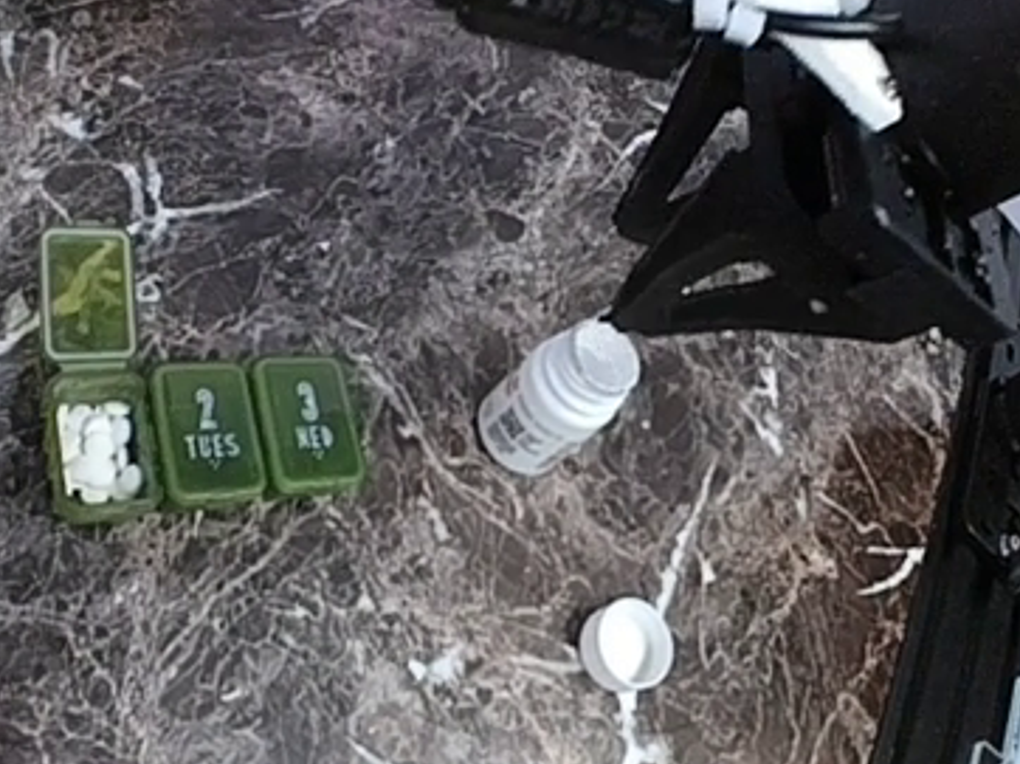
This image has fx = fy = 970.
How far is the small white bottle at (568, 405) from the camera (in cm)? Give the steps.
Real size ≈ 3.1 cm
Opposite edges: (524, 360), (595, 432)
Size in the image = √((595 - 524)² + (432 - 360)²) = 101 px
Depth = focal length × real size / size in the image = 970 × 3.1 / 101 = 29.8 cm
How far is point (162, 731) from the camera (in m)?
0.227
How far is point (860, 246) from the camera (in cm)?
18.9
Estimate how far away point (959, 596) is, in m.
0.440
